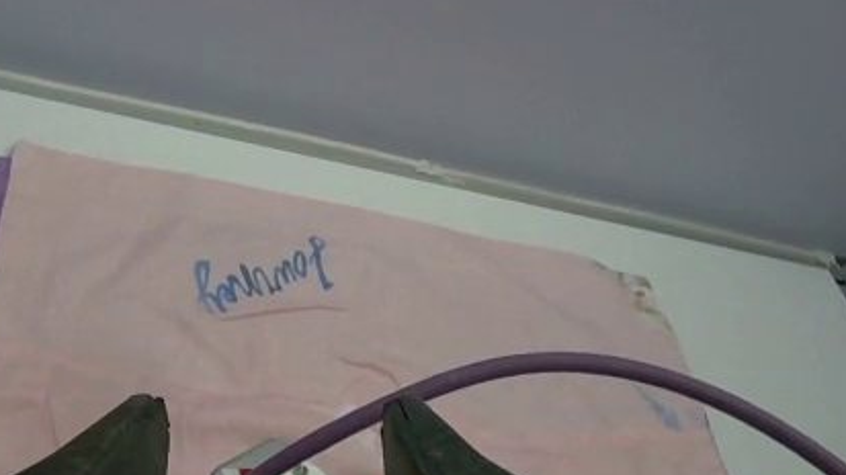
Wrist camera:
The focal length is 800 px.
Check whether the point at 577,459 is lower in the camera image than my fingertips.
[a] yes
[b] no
[a]
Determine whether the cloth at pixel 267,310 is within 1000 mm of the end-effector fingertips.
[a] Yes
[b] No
[a]
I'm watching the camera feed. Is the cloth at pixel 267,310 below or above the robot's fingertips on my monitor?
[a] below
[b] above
[b]
